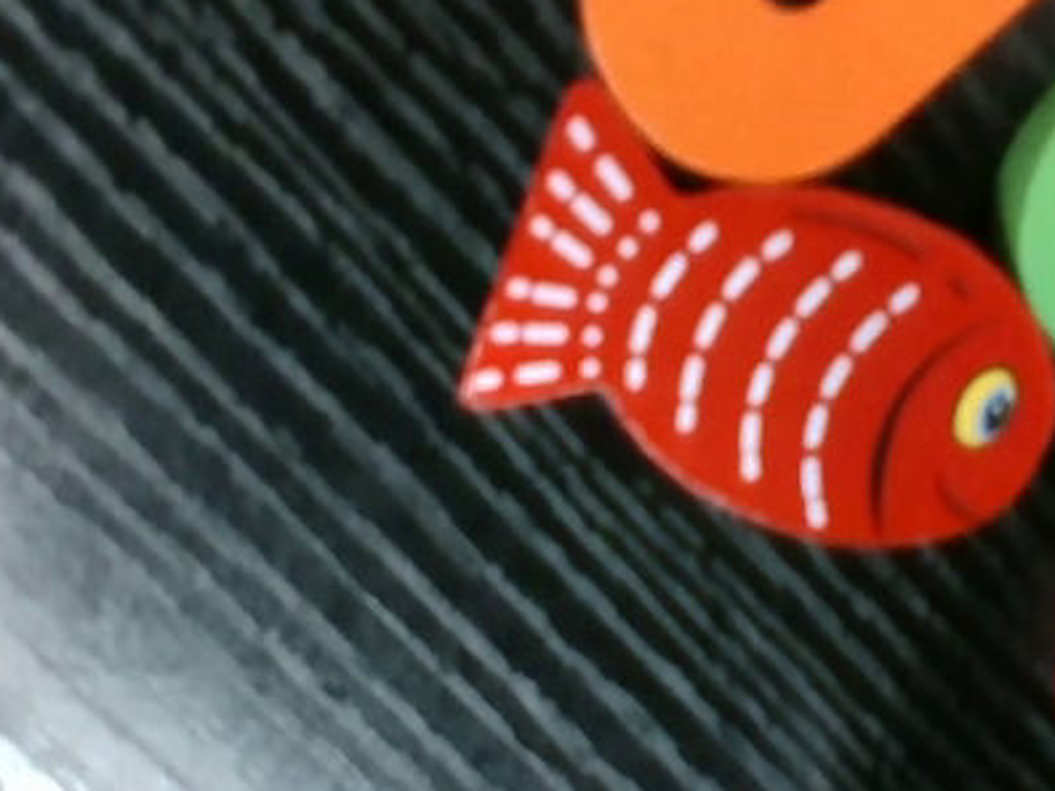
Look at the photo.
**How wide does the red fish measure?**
2.2cm.

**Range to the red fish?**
10.6cm.

